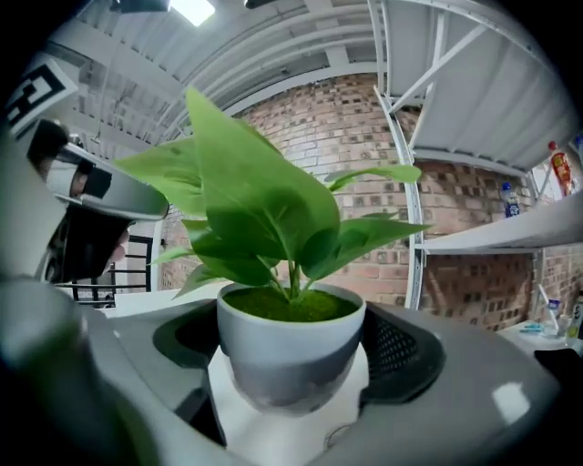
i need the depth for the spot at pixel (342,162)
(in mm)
612 mm
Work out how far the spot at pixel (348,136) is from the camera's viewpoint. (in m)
0.618 m
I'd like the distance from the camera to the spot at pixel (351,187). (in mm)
579 mm
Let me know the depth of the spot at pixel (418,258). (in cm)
38.9 cm
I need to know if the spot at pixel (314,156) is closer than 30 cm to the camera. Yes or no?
no
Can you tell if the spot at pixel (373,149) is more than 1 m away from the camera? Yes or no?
no
